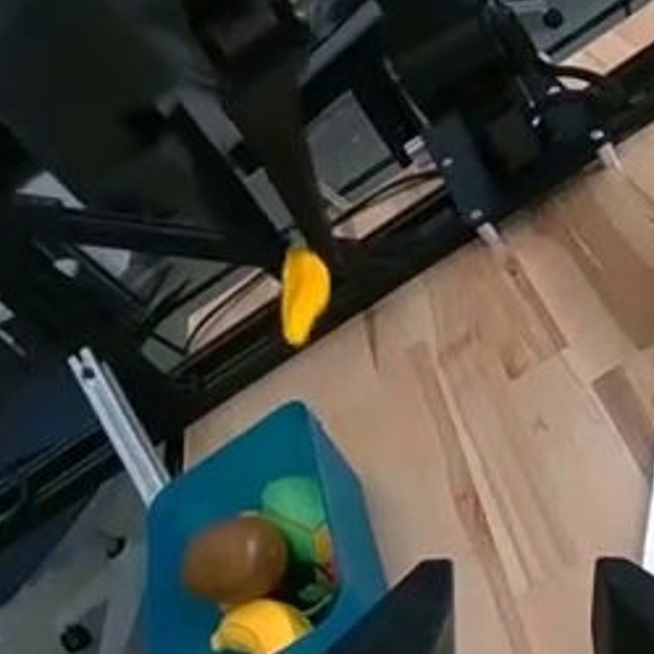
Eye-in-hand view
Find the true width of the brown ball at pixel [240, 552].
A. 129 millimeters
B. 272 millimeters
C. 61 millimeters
C
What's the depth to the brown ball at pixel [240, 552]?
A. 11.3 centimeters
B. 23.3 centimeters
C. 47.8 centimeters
C
